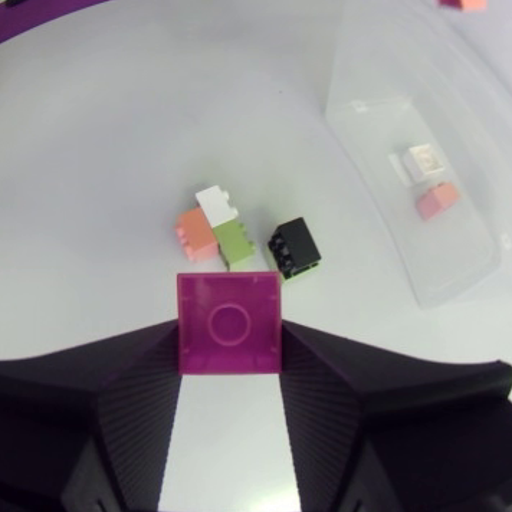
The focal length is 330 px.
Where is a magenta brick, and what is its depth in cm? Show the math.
Position in the image: (229, 325)
Edges: (179, 323), (281, 323)
Span in pixels = 281 - 179 = 102 px
Real span: about 3.0 cm
Depth = focal length * real span / span in pixels = 330 * 3.0 / 102 = 9.7 cm
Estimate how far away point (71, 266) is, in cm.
25.7
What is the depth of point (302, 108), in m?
0.326
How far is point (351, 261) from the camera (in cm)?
26.6
